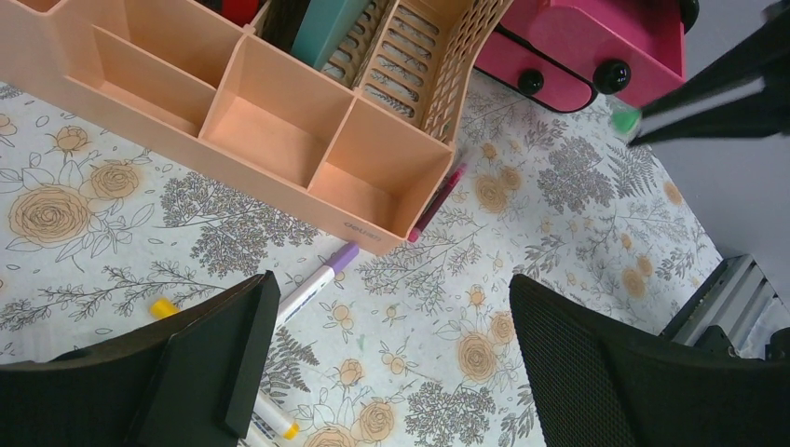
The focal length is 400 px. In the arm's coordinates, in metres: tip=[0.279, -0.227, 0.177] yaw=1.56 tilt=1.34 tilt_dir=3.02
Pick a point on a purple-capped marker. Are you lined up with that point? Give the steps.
Purple-capped marker: at (317, 275)
Spot straight below the gripper: (290, 343)
Offset right in the image ≈ 0.012 m
Offset up in the image ≈ 0.050 m
Image right, in the arm's axes = (cos(yaw), sin(yaw)) = (cos(1.56), sin(1.56)) = (0.011, 1.000)
Image up, in the arm's axes = (-sin(yaw), cos(yaw)) = (-1.000, 0.011)
Move = offset right * image right + offset up * image up = 0.012 * (0.011, 1.000) + 0.050 * (-1.000, 0.011) = (-0.050, 0.013) m
New position = tip + move = (0.279, -0.227) + (-0.050, 0.013) = (0.229, -0.214) m
Length of the move = sqrt((-0.050)^2 + 0.013^2) = 0.052 m
Lined up (within 0.02 m)? 0.052 >= 0.02, so no
